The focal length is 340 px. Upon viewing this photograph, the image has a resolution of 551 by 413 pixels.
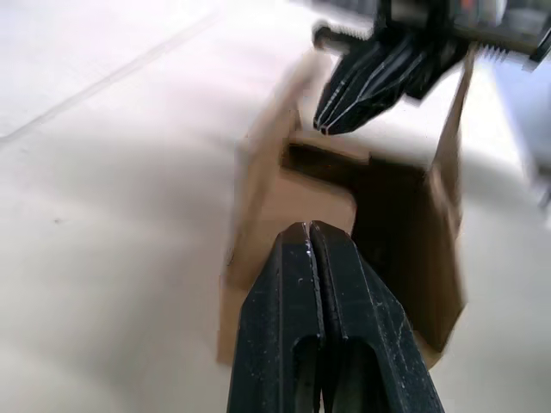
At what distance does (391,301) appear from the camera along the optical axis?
63 mm

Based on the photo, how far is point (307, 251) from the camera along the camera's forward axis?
2.82 inches

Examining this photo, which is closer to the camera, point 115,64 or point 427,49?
point 427,49

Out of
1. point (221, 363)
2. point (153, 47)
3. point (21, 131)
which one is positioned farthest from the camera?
point (153, 47)

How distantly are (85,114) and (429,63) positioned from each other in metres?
0.21

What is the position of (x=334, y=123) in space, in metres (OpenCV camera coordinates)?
(0.023, -0.032, 0.136)

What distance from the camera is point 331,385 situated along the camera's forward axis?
0.06 meters

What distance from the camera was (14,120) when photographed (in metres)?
0.21

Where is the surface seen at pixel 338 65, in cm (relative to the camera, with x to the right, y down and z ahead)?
(2.6, -5.9, 14.5)

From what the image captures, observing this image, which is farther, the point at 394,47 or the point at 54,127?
the point at 54,127

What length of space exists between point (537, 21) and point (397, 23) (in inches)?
2.18

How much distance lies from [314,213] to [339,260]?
0.154 feet

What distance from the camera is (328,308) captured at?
61mm

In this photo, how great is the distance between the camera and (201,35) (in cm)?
35.5

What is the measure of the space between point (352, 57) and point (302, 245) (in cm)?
10.4

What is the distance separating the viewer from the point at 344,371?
0.06m

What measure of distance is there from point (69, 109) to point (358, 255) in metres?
0.23

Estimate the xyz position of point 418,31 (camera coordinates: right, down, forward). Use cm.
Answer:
(6.4, -7.7, 15.3)

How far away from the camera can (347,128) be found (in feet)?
0.46

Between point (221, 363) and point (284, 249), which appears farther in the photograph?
point (221, 363)

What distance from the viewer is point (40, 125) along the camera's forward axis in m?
0.21

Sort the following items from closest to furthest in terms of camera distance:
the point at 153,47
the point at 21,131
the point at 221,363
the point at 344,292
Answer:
the point at 344,292
the point at 221,363
the point at 21,131
the point at 153,47
